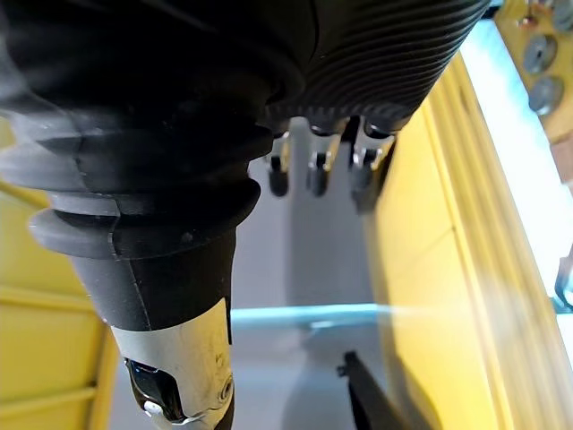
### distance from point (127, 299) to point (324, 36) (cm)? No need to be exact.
9 cm

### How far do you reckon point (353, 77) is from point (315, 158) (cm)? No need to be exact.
9 cm

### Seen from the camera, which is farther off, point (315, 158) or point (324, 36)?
Point (315, 158)

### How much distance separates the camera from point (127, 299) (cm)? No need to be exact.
8 cm

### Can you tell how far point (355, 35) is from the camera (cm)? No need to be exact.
7 cm

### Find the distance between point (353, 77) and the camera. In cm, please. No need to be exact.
8 cm

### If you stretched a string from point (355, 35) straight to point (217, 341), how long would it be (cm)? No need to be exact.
10 cm

